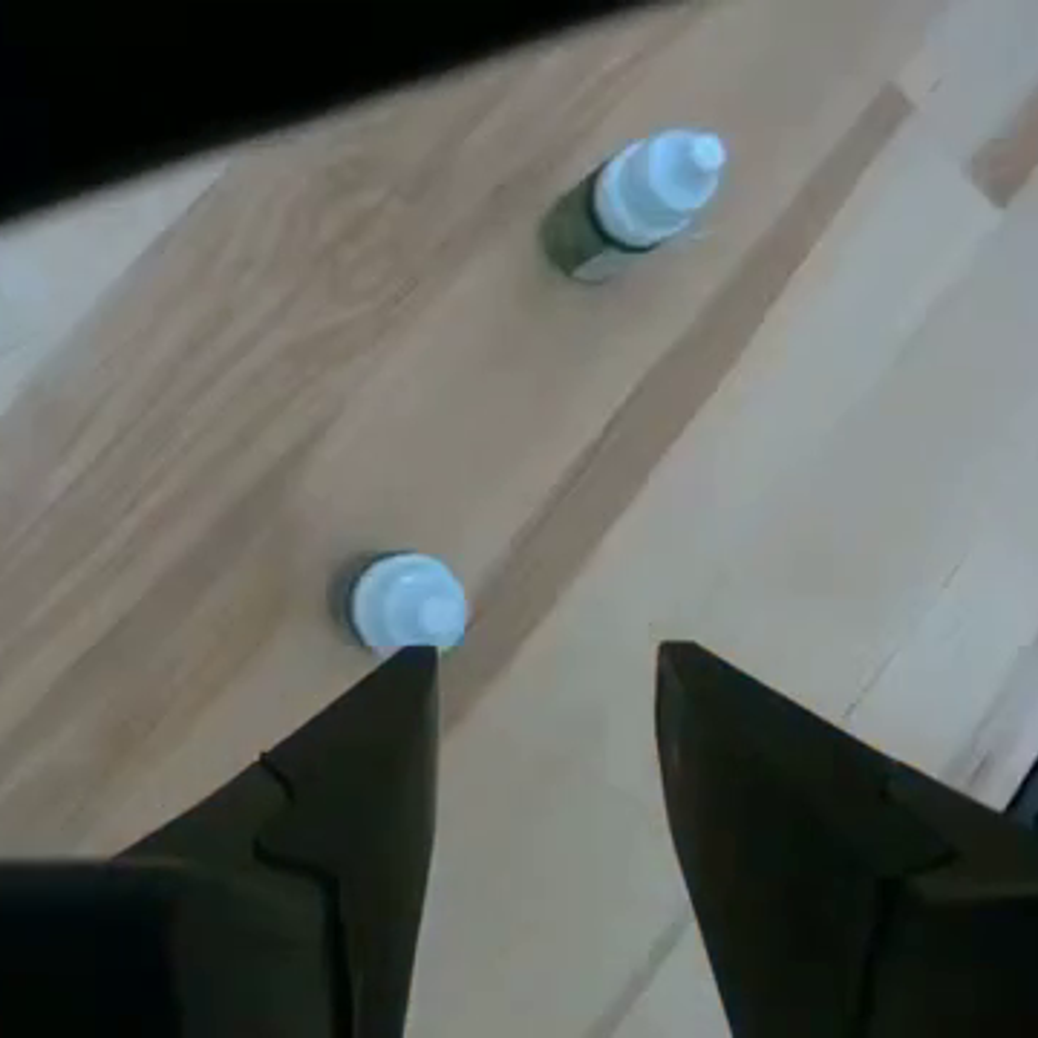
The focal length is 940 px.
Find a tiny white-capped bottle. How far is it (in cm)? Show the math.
Position in the image: (641, 200)
Edges: (609, 160), (662, 239)
Size in pixels = √((662 − 609)² + (239 − 160)²) = 95 px
Physical size ≈ 1.7 cm
Distance = focal length × physical size ÷ size in pixels = 940 × 1.7 ÷ 95 = 16.8 cm
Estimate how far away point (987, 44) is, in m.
0.230
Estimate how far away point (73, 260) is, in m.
0.169
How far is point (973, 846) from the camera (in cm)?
6.1
